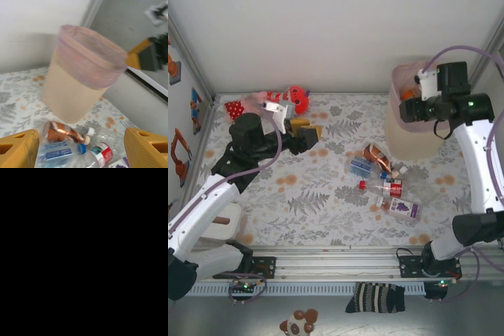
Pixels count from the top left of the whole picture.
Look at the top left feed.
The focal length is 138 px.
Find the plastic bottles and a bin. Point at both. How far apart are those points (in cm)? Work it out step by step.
Plastic bottles: at (73, 147), depth ≈ 43.3 cm
Bin: at (80, 88), depth ≈ 43.0 cm
Gap across the image ≈ 18.9 cm
Depth gap = 43.3 − 43.0 = 0.3 cm
Distance = √(gap across the image² + depth gap²) = √(18.9² + 0.3²) = 18.9 cm
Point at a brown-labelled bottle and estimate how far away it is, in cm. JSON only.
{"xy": [60, 132], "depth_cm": 43.0}
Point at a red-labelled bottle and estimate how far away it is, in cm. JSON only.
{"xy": [103, 154], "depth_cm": 41.9}
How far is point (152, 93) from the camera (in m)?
0.753
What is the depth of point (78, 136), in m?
0.463
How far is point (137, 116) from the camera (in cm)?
84.3
